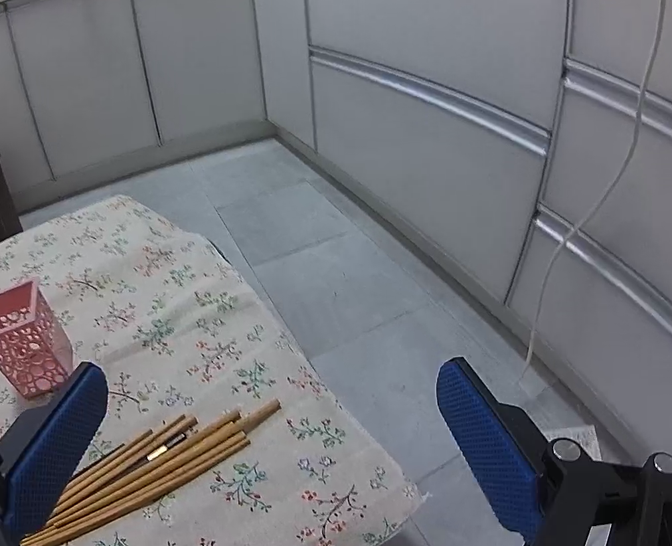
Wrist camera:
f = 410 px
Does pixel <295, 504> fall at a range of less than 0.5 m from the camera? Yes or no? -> Yes.
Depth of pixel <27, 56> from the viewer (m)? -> ~0.852 m.
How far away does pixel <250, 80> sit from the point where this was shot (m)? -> ~1.321 m.
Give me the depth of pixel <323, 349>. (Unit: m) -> ~0.753 m.
